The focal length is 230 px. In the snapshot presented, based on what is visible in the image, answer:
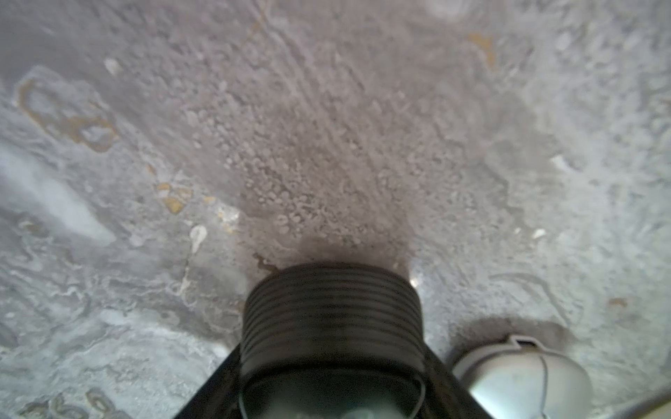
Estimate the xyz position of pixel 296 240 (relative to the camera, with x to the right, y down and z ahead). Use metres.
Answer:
(-0.010, 0.008, 0.074)

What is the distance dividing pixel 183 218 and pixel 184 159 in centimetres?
1.7

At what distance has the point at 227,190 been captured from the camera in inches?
2.60

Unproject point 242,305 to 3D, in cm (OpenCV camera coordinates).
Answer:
(-3.2, 3.1, 8.5)

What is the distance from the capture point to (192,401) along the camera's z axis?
0.208ft

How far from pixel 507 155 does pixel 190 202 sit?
89 millimetres

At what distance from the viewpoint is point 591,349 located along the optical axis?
10.1cm

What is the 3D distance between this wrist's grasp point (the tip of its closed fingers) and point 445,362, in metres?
0.052

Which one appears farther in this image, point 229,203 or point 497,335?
point 497,335

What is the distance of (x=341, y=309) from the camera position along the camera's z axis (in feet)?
0.213

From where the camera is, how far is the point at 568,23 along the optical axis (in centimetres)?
5.1

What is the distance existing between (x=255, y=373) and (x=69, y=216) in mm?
69

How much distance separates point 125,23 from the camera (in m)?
0.050

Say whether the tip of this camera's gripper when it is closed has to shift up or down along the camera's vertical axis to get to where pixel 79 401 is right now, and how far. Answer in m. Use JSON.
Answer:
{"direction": "down", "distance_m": 0.031}

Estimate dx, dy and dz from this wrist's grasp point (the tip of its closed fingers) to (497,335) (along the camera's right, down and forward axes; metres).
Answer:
(0.068, -0.004, 0.000)

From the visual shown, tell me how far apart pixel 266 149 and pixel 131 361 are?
0.341 ft

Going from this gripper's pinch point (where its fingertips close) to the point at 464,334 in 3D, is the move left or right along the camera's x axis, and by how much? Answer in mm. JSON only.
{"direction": "right", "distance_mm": 54}

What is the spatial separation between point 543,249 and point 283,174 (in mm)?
87

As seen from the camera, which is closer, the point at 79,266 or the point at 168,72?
the point at 168,72

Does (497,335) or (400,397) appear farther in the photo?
(497,335)

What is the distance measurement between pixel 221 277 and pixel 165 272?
1.8 cm

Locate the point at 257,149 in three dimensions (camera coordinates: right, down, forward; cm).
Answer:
(-1.9, -1.6, 6.2)

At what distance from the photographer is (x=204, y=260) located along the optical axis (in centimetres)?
7.6

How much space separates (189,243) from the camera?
73 mm

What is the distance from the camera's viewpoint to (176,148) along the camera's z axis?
61mm
